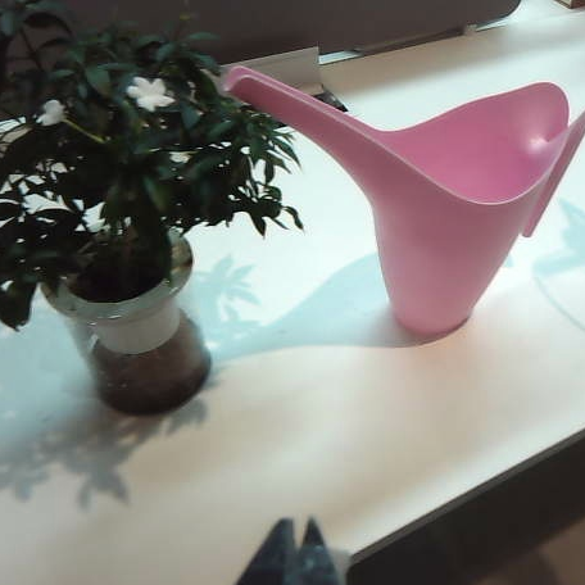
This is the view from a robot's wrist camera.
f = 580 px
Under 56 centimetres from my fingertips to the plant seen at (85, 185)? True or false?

true

